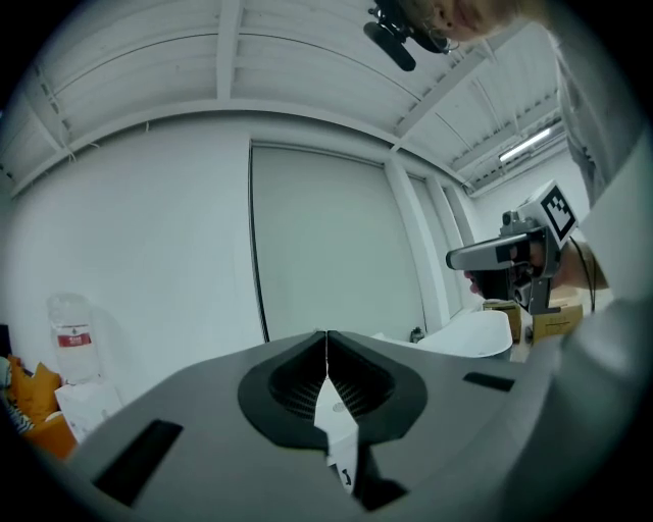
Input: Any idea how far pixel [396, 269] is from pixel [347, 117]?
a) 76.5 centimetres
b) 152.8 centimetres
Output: b) 152.8 centimetres
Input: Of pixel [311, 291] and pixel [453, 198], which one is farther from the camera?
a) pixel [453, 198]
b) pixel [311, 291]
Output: a) pixel [453, 198]
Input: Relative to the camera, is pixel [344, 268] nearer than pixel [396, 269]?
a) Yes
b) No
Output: a) Yes
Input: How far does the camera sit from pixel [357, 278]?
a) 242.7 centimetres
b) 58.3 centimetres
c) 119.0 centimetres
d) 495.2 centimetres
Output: c) 119.0 centimetres
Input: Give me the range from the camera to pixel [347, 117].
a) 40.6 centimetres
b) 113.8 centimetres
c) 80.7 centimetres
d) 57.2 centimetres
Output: b) 113.8 centimetres
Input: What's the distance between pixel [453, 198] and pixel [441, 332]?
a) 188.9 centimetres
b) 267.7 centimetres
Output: b) 267.7 centimetres
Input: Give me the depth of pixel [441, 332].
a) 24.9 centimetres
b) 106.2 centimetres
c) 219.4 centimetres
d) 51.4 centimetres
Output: b) 106.2 centimetres
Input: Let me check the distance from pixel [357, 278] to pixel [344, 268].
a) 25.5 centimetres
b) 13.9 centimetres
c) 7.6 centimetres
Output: b) 13.9 centimetres
